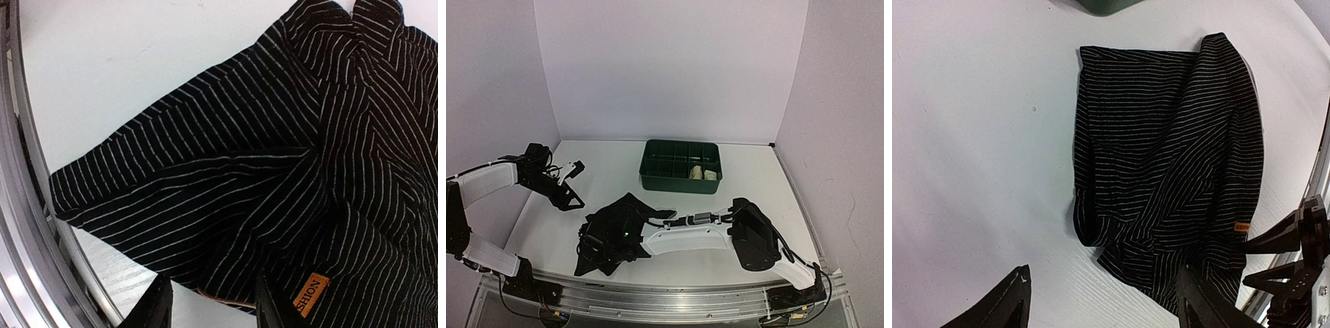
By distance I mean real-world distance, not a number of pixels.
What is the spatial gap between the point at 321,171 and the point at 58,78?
160 mm

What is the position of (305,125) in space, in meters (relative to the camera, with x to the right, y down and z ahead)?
(0.042, -0.018, 0.101)

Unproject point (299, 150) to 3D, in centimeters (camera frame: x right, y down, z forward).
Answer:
(3.8, -0.6, 9.9)

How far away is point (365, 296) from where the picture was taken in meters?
0.082

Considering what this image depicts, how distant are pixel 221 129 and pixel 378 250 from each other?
0.309 ft

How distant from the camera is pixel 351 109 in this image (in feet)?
0.323

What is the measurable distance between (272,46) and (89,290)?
167 millimetres

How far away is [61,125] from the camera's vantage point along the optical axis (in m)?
0.119

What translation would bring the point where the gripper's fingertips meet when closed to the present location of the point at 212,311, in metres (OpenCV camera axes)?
(0.000, 0.024, 0.012)

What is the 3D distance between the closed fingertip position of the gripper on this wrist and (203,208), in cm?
3.4

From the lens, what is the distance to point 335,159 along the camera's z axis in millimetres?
97

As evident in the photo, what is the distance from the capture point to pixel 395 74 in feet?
0.309

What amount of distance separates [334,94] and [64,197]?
0.152 meters

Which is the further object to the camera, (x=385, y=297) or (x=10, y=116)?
(x=10, y=116)

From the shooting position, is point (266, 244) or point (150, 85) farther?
point (150, 85)

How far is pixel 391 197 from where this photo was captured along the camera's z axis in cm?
9.0

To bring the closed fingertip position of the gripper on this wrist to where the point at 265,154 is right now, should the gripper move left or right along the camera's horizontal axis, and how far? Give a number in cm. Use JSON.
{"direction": "right", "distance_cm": 2.3}

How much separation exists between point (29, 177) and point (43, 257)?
50mm

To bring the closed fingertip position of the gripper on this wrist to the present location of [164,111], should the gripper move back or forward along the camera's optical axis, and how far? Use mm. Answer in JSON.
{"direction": "forward", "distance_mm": 21}

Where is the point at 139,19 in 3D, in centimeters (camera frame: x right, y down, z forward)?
(-4.7, -9.1, 12.3)

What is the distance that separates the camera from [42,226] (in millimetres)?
111

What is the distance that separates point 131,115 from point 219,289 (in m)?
0.095

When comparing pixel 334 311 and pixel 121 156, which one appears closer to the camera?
pixel 334 311

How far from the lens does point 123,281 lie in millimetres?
109

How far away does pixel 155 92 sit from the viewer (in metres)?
0.117
